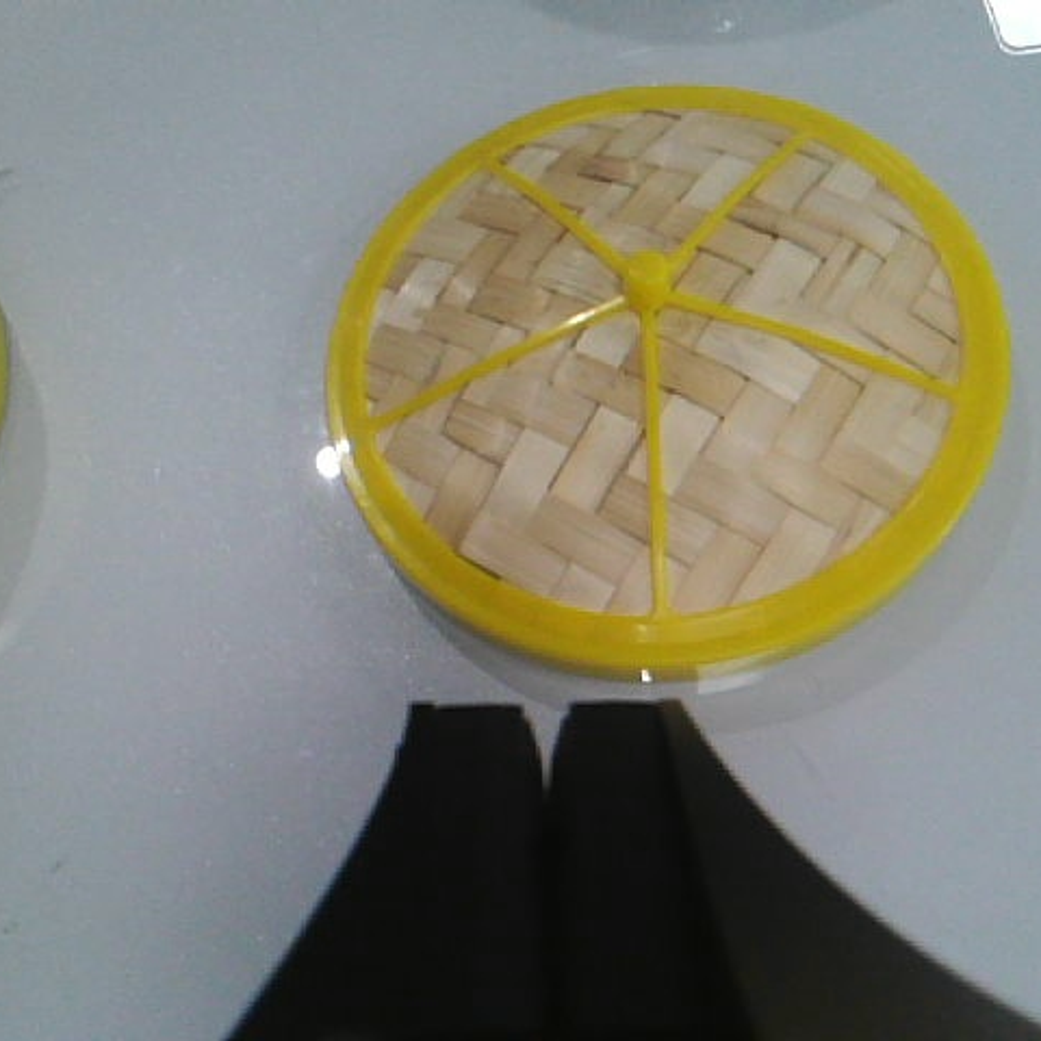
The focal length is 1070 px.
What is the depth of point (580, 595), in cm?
31.0
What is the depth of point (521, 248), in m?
0.353
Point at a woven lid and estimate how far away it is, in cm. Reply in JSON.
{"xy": [669, 369], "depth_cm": 32.2}
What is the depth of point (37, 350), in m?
0.401
